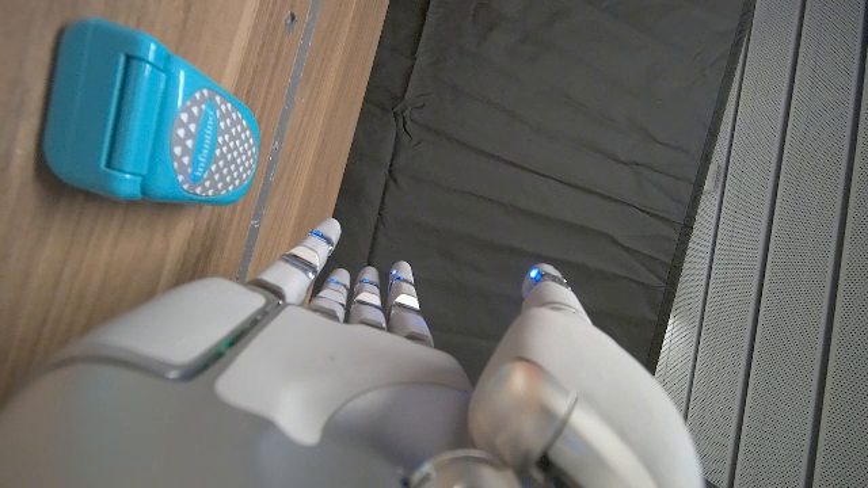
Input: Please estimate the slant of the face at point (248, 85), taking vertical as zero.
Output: 90°
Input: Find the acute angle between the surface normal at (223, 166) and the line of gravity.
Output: 4°
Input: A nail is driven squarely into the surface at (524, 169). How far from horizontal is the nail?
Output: 5°
